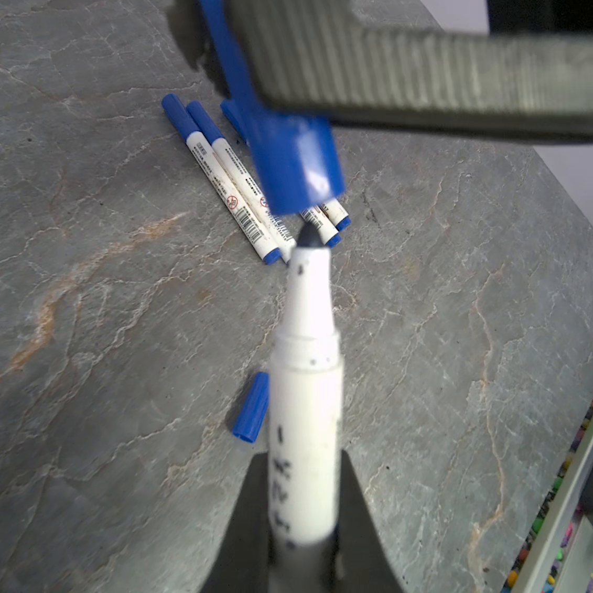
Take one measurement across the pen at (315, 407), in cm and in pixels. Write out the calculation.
Actual size ≈ 1.3 cm
Edges: (268, 407), (342, 408)
Apparent size = sqrt((342 - 268)^2 + (408 - 407)^2) = 74 px
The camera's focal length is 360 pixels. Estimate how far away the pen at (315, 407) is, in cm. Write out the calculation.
Depth = focal length * actual size / apparent size = 360 * 1.3 / 74 = 6.3 cm
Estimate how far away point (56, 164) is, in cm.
21.4
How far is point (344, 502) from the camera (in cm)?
7.0
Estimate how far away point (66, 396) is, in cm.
17.2
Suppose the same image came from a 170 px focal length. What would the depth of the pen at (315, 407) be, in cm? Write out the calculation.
Depth = focal length * actual size / apparent size = 170 * 1.3 / 74 = 3.0 cm
